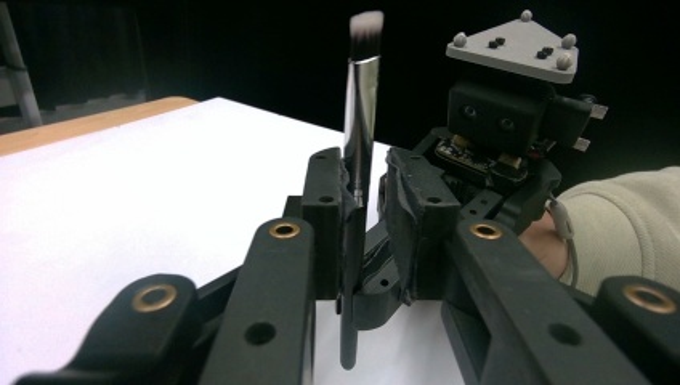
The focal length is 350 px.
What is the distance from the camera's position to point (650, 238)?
0.214m

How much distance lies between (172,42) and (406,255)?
142.0 cm

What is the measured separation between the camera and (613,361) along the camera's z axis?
0.045m

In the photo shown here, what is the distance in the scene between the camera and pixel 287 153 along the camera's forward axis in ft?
1.545

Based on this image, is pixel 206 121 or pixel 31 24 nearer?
pixel 206 121

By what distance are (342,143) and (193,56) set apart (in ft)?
3.246

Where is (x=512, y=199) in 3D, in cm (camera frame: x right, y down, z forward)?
(8.2, 0.4, 16.3)

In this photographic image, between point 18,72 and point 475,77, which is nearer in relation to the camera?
point 475,77

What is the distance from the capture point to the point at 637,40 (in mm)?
661

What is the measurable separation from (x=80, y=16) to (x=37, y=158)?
1969mm

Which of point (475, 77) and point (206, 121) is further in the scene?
point (206, 121)

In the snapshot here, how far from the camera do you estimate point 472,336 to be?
2.89 inches

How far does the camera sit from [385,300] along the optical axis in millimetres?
127

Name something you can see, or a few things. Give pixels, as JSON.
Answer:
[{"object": "makeup brush", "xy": [361, 121]}]

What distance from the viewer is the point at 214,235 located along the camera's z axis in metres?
0.297

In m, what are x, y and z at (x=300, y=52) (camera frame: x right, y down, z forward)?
(-0.114, -0.422, 1.049)

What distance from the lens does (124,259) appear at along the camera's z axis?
0.256 m

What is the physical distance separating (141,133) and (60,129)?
114 mm
